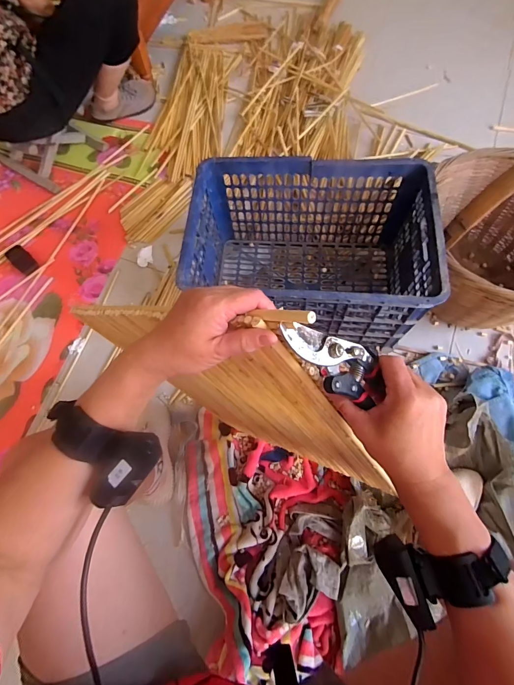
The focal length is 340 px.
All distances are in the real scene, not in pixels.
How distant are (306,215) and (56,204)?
2.650 feet

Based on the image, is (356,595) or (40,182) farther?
(40,182)

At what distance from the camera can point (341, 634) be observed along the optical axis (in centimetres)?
64.7

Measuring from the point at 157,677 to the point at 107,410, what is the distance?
12.61 inches

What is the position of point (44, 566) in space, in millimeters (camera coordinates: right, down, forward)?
(-188, 198, 303)

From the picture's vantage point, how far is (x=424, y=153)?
1.118 metres

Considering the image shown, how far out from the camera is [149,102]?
1.253 meters

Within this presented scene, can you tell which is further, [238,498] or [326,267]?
[326,267]

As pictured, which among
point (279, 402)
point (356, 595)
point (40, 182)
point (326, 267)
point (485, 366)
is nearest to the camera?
point (279, 402)

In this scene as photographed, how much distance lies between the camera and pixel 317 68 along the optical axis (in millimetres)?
1260

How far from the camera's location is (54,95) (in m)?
0.914

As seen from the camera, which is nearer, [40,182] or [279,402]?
[279,402]

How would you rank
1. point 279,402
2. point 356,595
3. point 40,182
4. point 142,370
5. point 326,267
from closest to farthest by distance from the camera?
point 142,370 < point 279,402 < point 356,595 < point 326,267 < point 40,182

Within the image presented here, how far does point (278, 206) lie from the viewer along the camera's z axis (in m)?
0.862

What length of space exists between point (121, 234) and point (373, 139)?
0.886 metres

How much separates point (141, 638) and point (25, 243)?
108.1 cm

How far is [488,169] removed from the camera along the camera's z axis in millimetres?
883

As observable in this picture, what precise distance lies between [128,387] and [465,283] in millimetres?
688

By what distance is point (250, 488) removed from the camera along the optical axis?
2.544 feet

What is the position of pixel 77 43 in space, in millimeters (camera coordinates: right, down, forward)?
(-456, -762, 873)

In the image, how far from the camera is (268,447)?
80.0 centimetres

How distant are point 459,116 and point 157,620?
5.462ft

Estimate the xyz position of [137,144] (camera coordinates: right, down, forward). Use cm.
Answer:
(-40.8, -67.6, 117.2)
